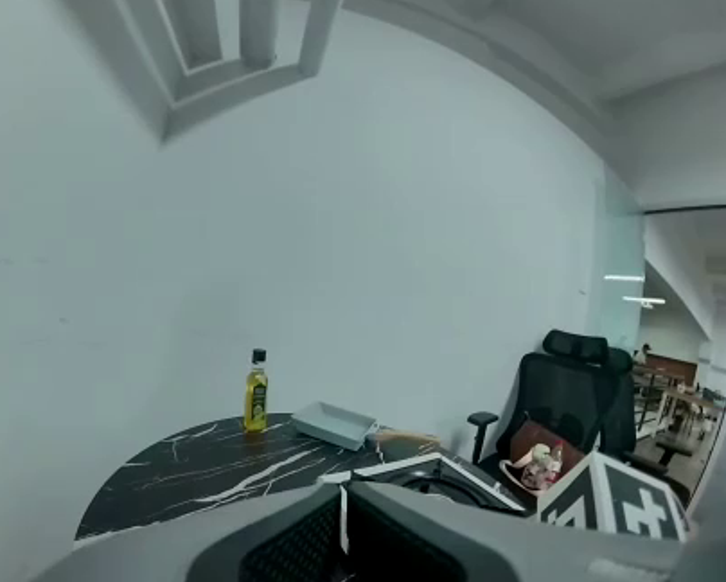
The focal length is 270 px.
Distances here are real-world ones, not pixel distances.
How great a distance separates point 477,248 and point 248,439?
3.984 ft

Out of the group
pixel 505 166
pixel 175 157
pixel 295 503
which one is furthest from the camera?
pixel 505 166

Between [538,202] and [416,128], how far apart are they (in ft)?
2.64

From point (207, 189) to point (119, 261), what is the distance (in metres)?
0.40

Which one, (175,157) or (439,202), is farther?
(439,202)

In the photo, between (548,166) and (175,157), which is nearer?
(175,157)

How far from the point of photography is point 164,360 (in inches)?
32.63

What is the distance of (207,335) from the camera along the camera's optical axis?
2.918ft

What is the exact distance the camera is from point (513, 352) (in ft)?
4.37

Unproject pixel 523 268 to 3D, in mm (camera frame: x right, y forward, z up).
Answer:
(851, 1360, 145)

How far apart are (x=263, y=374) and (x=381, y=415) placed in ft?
2.18

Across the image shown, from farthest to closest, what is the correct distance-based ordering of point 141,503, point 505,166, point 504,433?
point 505,166 > point 504,433 > point 141,503

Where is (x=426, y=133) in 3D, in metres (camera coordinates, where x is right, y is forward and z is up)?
(0.292, 1.204, 0.731)

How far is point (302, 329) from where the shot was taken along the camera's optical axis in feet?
3.28

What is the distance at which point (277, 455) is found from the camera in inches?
19.65

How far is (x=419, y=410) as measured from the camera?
1145 mm

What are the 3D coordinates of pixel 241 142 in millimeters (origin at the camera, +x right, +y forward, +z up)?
(-451, 964, 588)

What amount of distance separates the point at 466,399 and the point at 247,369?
3.392 feet

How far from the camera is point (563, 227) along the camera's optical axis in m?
1.49

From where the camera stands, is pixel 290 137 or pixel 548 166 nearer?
pixel 290 137

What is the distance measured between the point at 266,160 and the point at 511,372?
1.53 metres

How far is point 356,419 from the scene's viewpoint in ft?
2.39

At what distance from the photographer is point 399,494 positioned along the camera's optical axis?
0.260 feet
